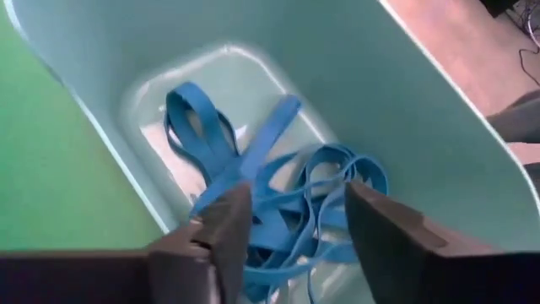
Prompt: How far across, left or right, is the teal basket located at 404,110 from the jaws? Measure in inches. Use a full sentence.
Response: The TCP must translate sideways to align with the teal basket located at 404,110, by 4 inches to the right.

Prompt: Moving forward 10 inches along where it's aimed, does the hand stay short of the teal basket located at 404,110?
Response: No

